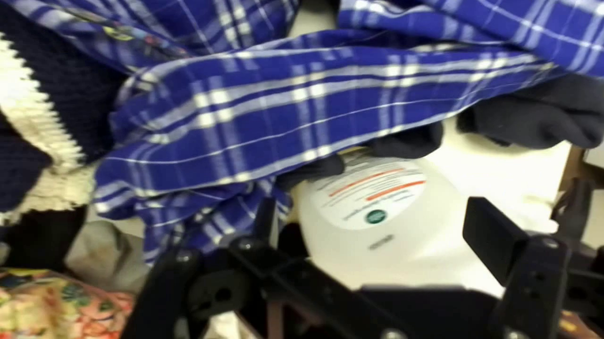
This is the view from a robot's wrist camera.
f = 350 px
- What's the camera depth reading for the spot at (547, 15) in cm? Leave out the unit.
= 25.1
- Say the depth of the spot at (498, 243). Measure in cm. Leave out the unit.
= 13.3
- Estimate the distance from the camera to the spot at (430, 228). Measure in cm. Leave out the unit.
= 24.9
